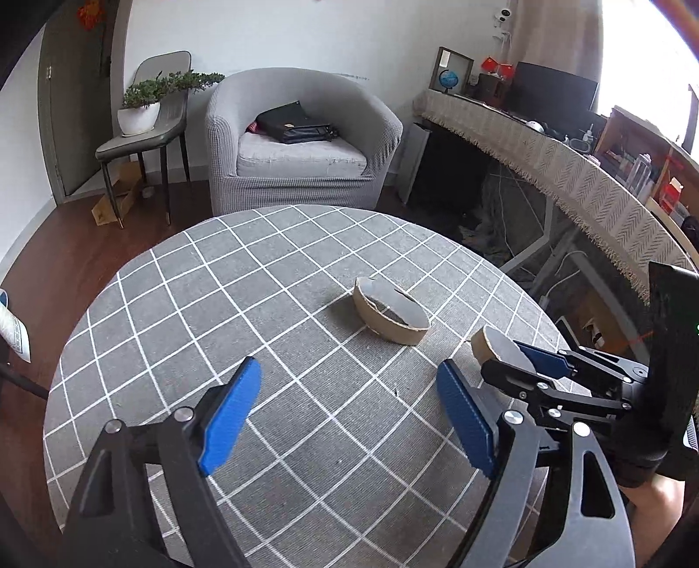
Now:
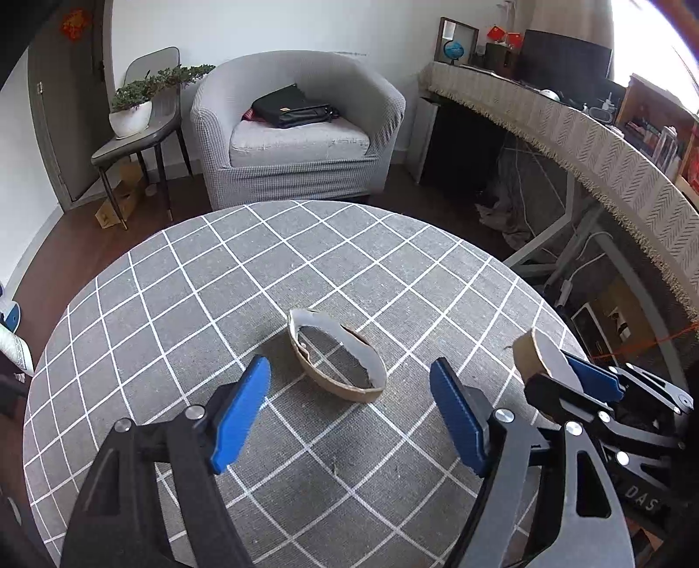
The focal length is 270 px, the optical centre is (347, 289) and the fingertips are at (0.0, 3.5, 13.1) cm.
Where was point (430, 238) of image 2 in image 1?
[438, 243]
